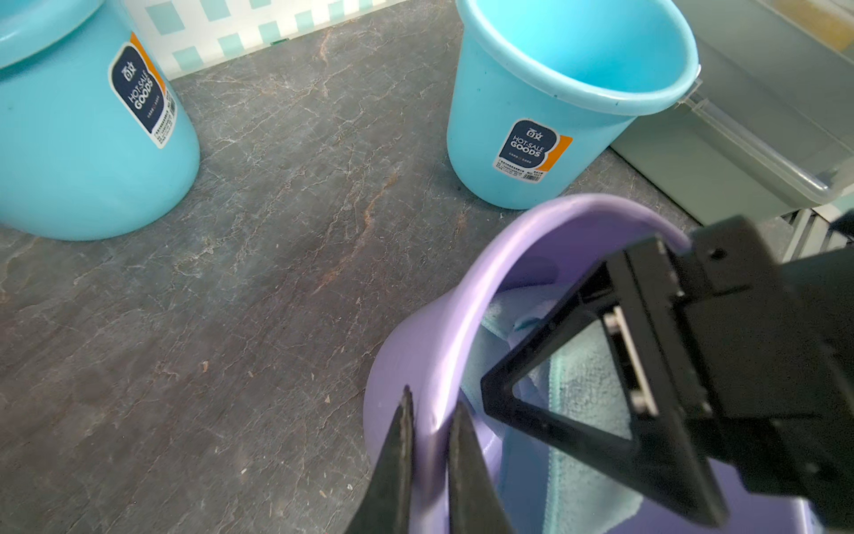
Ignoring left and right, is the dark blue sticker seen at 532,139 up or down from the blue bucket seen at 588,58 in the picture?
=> Down
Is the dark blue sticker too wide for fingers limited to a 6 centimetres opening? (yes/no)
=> No
